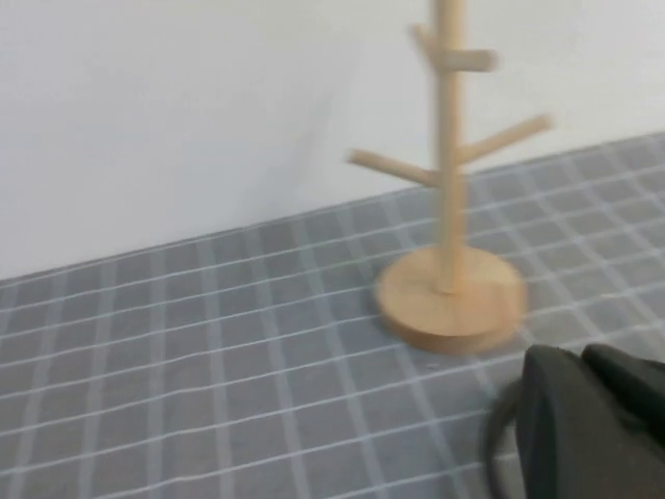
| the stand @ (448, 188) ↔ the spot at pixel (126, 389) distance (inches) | 11 |
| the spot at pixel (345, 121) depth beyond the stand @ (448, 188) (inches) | 7 |
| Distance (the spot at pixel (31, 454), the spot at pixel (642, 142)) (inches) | 26 |
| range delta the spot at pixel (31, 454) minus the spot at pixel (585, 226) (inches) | -5 |
